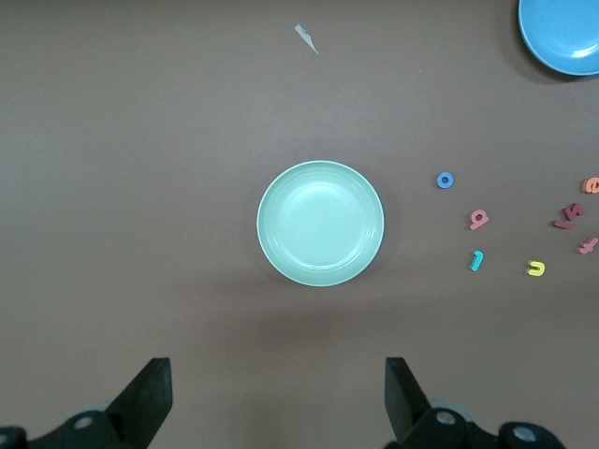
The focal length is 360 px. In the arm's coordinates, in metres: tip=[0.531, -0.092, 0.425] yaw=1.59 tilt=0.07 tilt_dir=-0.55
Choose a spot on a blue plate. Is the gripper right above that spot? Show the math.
Blue plate: at (321, 220)
Where the gripper would land: (305, 229)
Gap right in the image ≈ 0.025 m
Gap up in the image ≈ 0.014 m
Image right, in the arm's axes = (cos(yaw), sin(yaw)) = (cos(1.59), sin(1.59)) = (-0.019, 1.000)
Image up, in the arm's axes = (-sin(yaw), cos(yaw)) = (-1.000, -0.019)
Move = gap right · image right + gap up · image up = 0.025 · (-0.019, 1.000) + 0.014 · (-1.000, -0.019) = (-0.014, 0.025) m
New position = tip + move = (0.531, -0.092) + (-0.014, 0.025) = (0.517, -0.067) m
Length of the move = √((-0.014)² + 0.025²) = 0.029 m
Lined up (within 0.02 m)? 0.029 ≥ 0.02, so no
